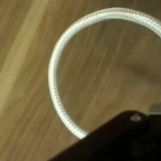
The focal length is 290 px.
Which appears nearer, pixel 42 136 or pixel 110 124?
pixel 110 124

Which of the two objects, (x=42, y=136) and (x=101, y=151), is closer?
(x=101, y=151)

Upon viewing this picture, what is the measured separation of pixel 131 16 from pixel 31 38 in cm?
10.8

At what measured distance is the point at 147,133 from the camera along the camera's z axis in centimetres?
11.7

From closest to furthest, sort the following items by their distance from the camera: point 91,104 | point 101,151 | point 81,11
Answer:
1. point 101,151
2. point 81,11
3. point 91,104

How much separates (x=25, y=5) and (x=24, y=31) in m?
0.021

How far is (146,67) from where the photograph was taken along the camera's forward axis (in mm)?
256

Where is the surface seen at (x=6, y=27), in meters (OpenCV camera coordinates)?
(-0.056, -0.042, 0.238)

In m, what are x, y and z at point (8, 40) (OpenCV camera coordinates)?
(-0.056, -0.032, 0.241)

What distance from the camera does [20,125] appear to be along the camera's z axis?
262mm

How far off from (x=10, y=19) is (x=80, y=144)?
6.18 inches

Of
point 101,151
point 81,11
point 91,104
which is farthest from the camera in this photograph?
point 91,104

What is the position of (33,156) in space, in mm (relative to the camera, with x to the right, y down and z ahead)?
(-39, 66, 271)

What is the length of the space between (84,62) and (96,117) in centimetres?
5.2

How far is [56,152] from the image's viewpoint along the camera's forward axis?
272 millimetres

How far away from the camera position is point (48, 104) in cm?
25.8

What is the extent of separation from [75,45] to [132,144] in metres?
0.146

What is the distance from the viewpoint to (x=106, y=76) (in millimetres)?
256

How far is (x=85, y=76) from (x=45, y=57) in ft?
0.120

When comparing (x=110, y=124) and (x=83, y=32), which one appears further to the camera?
(x=83, y=32)

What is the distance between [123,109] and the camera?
266mm

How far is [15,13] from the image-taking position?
0.235 meters

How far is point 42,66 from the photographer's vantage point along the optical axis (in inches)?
9.79
